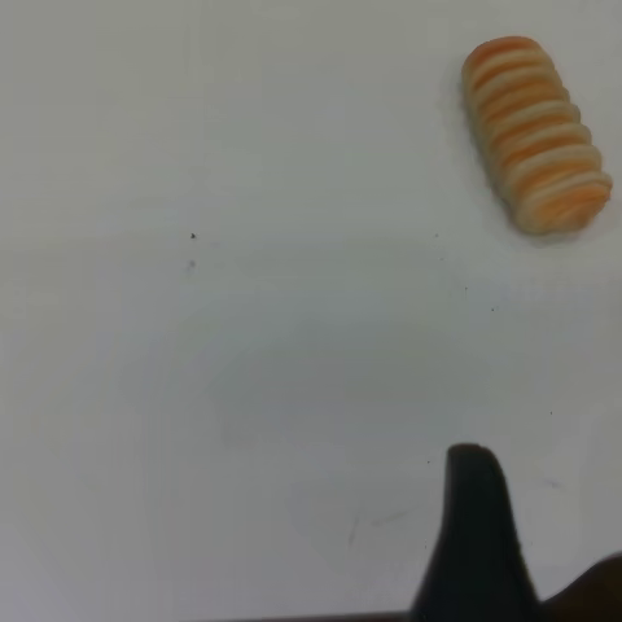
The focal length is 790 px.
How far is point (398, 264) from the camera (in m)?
0.497
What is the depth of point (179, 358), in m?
0.469
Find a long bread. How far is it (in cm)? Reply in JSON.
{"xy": [538, 136], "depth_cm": 49.1}
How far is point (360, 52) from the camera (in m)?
0.576
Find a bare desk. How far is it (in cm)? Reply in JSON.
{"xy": [191, 390], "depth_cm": 46.0}
